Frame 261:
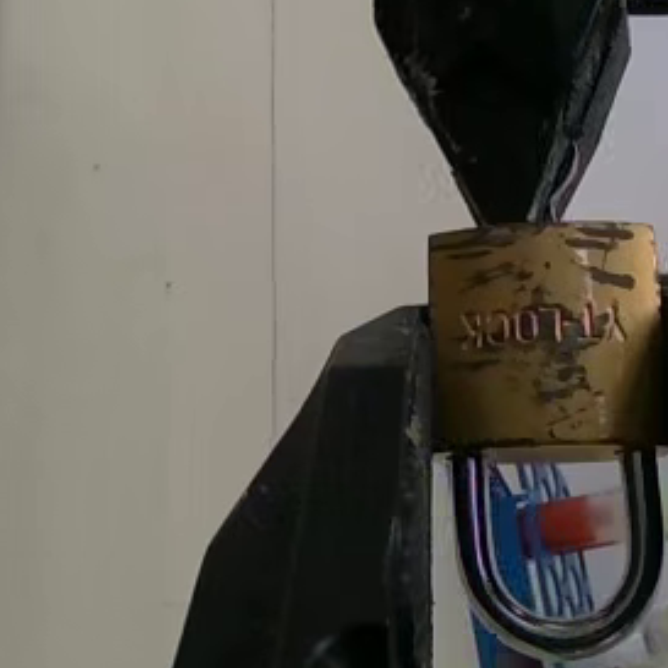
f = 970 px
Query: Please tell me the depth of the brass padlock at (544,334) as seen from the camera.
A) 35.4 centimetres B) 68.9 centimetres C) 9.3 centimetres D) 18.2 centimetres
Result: C)
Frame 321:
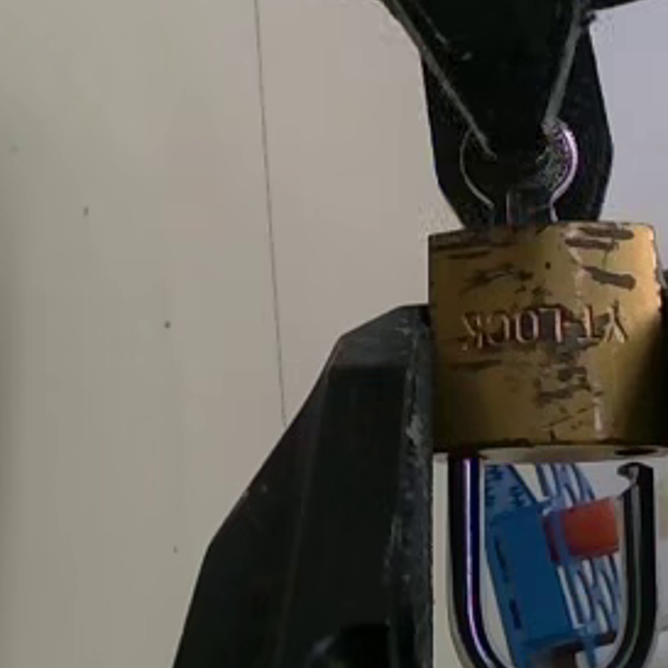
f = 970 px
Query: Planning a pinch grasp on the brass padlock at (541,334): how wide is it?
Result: 2.2 centimetres.
